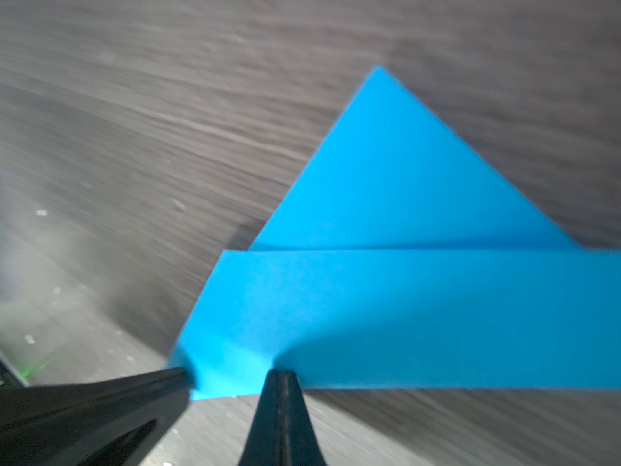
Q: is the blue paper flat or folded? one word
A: folded
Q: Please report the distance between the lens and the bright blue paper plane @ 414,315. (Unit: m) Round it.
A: Somewhere near 0.07 m.
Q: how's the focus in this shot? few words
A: soft, somewhat blurry
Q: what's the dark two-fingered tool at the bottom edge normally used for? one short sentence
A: It's used for gripping and picking up objects.
